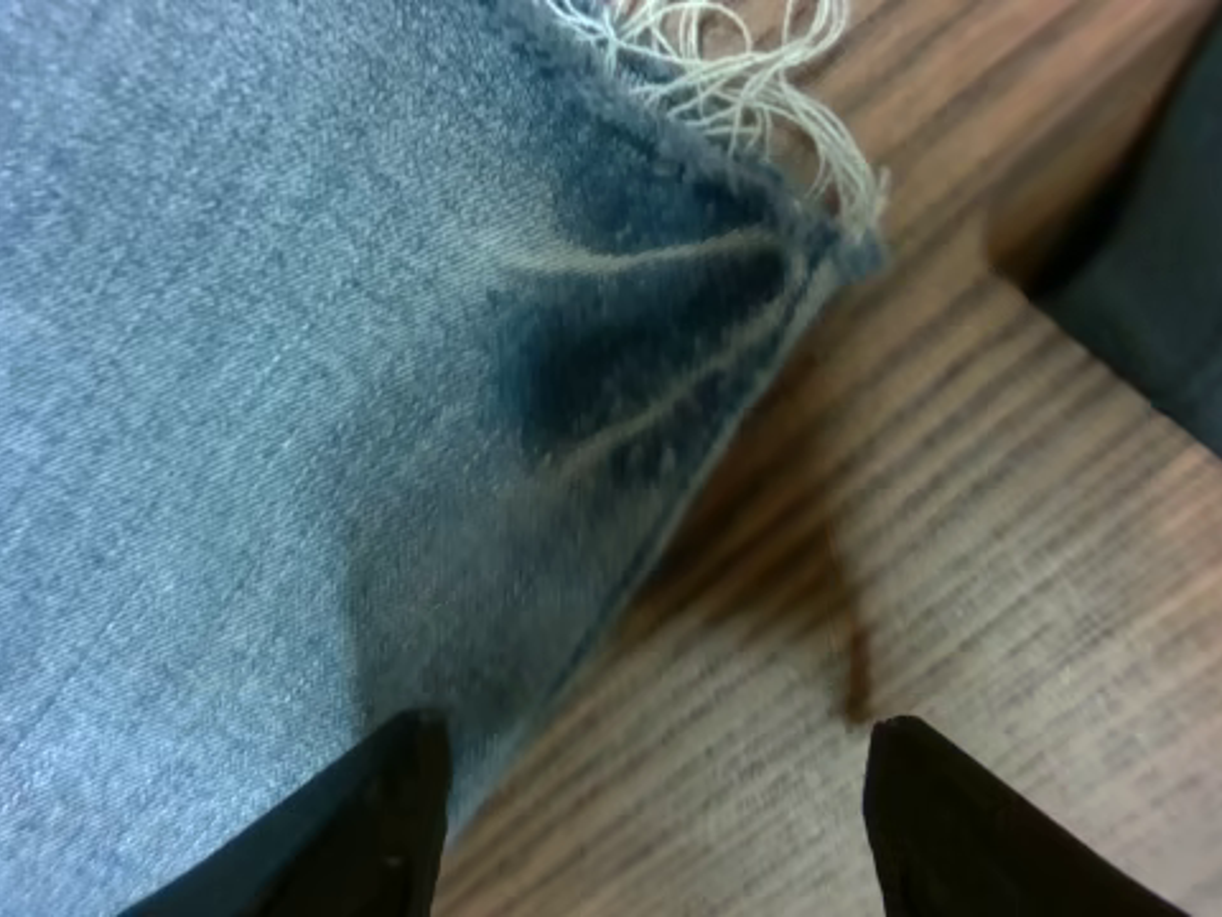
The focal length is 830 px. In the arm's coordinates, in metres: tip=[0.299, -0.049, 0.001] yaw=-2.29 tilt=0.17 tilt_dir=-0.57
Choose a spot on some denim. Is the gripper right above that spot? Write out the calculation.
Denim: pixel (332, 309)
Going straight down, the gripper lands at: (655, 708)
Offset right in the image ≈ -0.037 m
Offset up in the image ≈ 0.050 m
Image right, in the arm's axes = (cos(yaw), sin(yaw)) = (cos(-2.29), sin(-2.29)) = (-0.659, -0.752)
Image up, in the arm's axes = (-sin(yaw), cos(yaw)) = (0.752, -0.659)
Move = offset right * image right + offset up * image up = -0.037 * (-0.659, -0.752) + 0.050 * (0.752, -0.659) = (0.062, -0.005) m
Goal = tip + move = (0.299, -0.049) + (0.062, -0.005) = (0.361, -0.054) m
Distance to move = sqrt(0.062^2 + (-0.005)^2) = 0.062 m
Lined up (within 0.02 m)? 0.062 >= 0.02, so no
